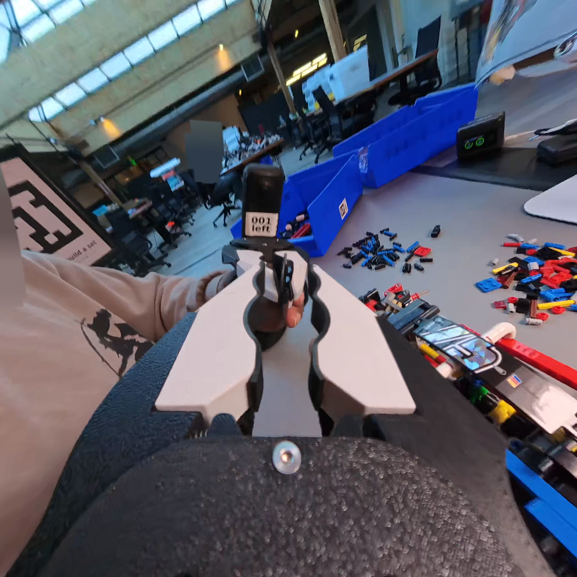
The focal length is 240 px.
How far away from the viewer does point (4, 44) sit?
3804 millimetres

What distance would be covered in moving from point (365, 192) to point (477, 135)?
230 millimetres

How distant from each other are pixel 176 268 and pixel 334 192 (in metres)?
3.410

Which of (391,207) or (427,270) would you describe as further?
(391,207)

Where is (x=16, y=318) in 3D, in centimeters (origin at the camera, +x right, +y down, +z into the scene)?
(-26.8, 2.9, 23.8)

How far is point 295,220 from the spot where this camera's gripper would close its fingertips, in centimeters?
53.8

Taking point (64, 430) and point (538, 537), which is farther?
point (64, 430)

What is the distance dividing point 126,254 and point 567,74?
545.9 centimetres

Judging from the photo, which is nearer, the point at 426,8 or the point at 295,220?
the point at 295,220

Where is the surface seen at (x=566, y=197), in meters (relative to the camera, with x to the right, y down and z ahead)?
(0.347, -0.114, 0.301)

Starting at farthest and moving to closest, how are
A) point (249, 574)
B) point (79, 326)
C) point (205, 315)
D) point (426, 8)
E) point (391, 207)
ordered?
point (426, 8), point (391, 207), point (79, 326), point (205, 315), point (249, 574)

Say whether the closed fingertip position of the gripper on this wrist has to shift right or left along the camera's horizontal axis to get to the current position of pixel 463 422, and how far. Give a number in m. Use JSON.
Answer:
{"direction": "right", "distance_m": 0.043}

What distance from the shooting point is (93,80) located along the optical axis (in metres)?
4.981

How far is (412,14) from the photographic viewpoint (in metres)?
4.274

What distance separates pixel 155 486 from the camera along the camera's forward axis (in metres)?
0.045

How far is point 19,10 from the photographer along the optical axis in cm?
362.6

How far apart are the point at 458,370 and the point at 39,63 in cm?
609.1

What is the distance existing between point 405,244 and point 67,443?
1.501ft

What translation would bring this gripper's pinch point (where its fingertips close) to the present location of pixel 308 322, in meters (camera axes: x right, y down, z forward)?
(0.029, 0.064, 0.193)

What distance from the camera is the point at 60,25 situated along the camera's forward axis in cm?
344.1

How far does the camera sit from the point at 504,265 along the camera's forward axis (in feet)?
0.895

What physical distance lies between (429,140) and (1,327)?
30.93 inches

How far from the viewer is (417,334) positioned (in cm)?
18.0

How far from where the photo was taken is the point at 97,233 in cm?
67.7

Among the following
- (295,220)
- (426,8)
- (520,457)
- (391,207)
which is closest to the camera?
(520,457)

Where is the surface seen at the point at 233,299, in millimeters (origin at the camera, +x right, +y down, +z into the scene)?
(-23, 5, 102)

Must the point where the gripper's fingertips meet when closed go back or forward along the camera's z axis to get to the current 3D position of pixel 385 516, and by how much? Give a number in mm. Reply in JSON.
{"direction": "back", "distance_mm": 110}
